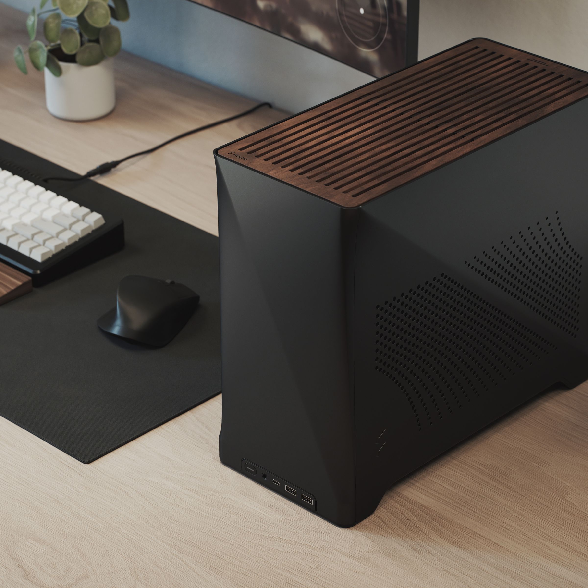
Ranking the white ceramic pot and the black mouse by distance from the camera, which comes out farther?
white ceramic pot
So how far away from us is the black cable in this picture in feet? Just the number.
5
